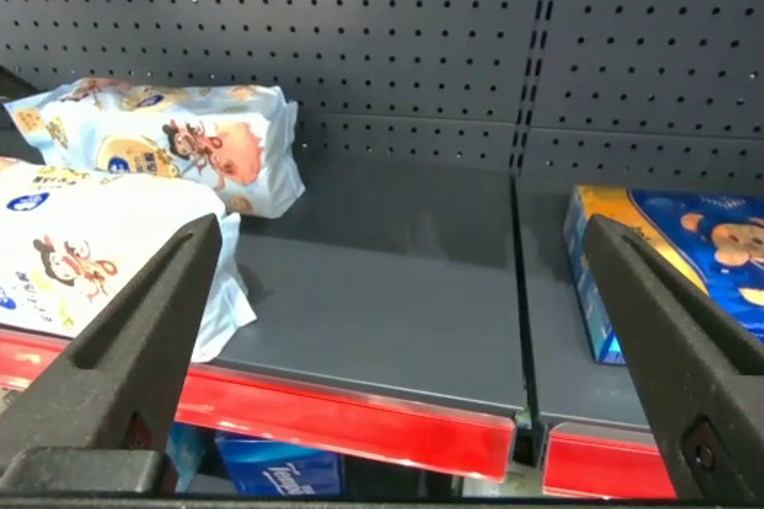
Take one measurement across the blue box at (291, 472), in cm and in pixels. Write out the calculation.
Actual size ≈ 15.1 cm
Edges: (225, 461), (342, 481)
Size in pixels = sqrt((342 - 225)^2 + (481 - 461)^2) = 119 px
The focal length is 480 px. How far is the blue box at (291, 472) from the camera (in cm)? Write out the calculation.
Depth = focal length * actual size / size in pixels = 480 * 15.1 / 119 = 60.9 cm
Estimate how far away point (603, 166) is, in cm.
49.6
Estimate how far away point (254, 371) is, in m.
0.321
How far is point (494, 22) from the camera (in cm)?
43.4
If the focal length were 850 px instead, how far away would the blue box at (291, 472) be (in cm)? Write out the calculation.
Depth = focal length * actual size / size in pixels = 850 * 15.1 / 119 = 107.9 cm
